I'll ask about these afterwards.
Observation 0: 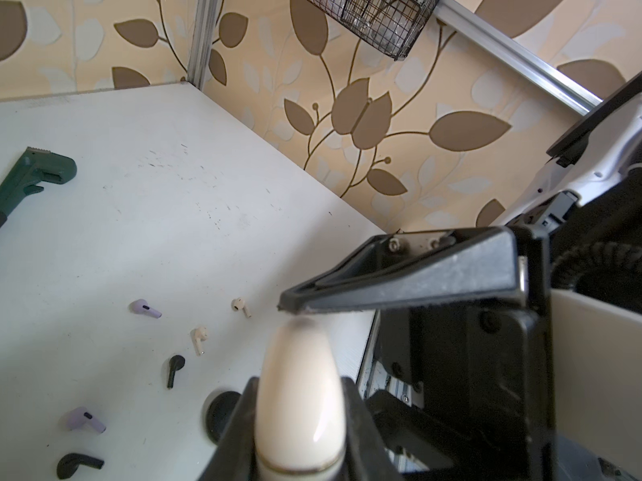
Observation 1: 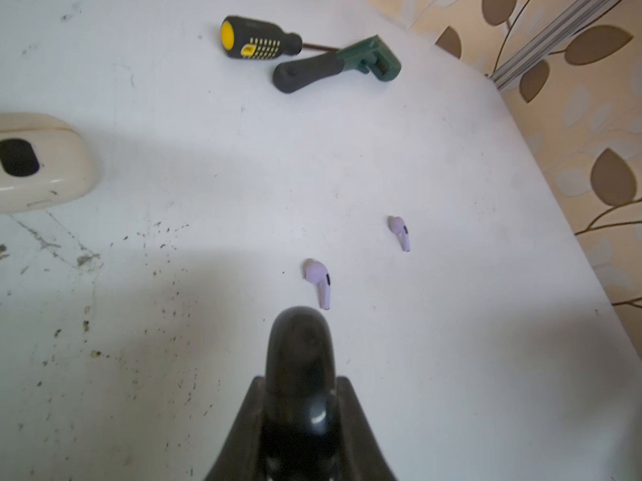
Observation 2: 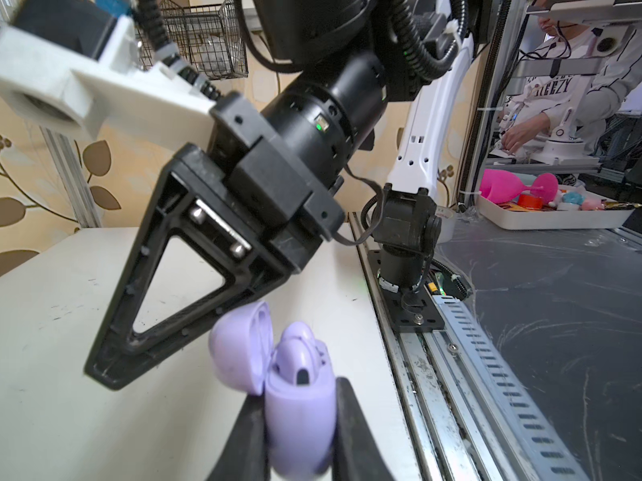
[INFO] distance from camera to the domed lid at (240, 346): 7 centimeters
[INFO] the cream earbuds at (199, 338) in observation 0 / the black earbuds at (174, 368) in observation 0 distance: 4 centimeters
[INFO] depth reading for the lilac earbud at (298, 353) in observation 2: 8 centimeters
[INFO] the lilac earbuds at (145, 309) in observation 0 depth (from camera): 31 centimeters
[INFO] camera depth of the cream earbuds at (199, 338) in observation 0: 33 centimeters
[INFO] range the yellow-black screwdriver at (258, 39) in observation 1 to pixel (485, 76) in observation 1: 66 centimeters
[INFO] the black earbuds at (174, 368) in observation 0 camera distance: 29 centimeters
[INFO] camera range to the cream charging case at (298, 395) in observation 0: 6 centimeters
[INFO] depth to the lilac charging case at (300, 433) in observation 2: 7 centimeters
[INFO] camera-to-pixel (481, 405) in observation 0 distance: 11 centimeters
